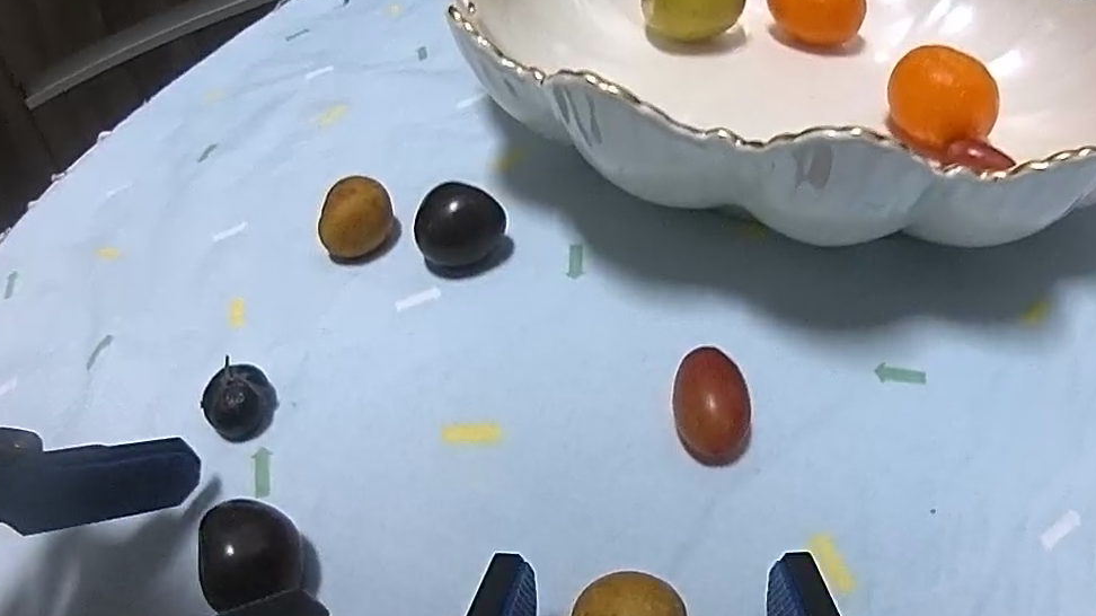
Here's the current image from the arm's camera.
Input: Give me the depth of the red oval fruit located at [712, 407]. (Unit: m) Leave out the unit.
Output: 0.164
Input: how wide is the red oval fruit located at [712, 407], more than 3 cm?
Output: No
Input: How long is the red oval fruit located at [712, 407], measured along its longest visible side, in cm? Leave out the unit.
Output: 2.9
